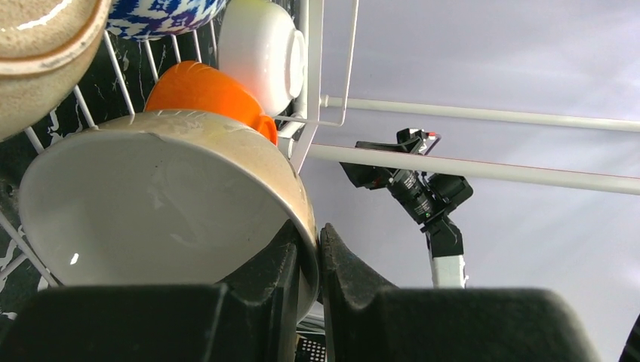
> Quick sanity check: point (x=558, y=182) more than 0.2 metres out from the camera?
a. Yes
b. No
a.
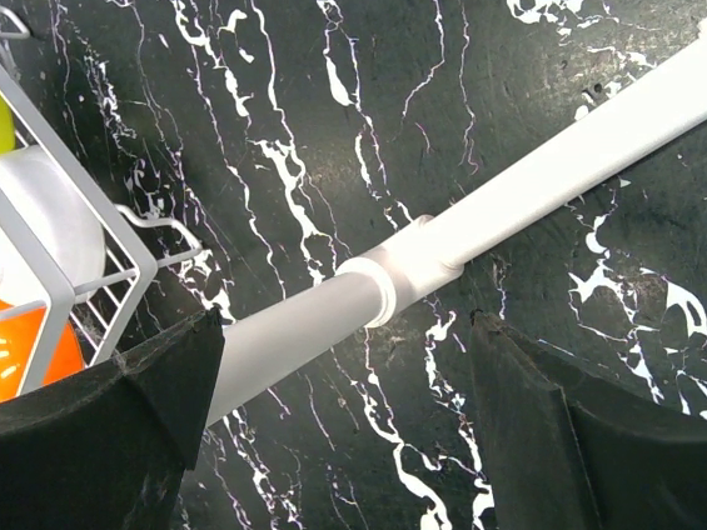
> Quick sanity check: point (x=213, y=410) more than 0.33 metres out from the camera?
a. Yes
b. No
b.
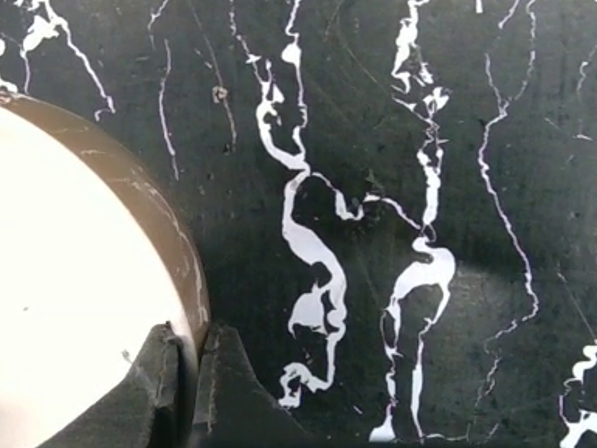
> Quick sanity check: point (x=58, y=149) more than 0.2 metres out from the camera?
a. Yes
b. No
b.
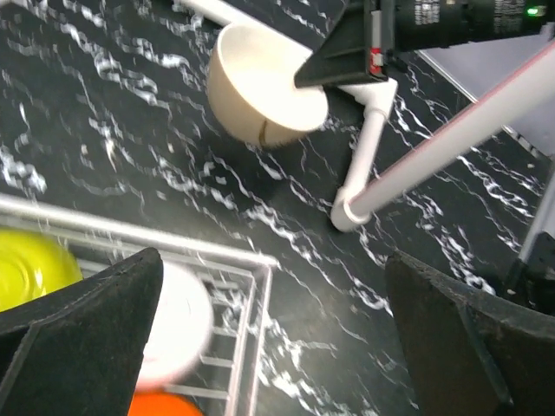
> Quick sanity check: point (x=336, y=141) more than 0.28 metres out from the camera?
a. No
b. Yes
b.
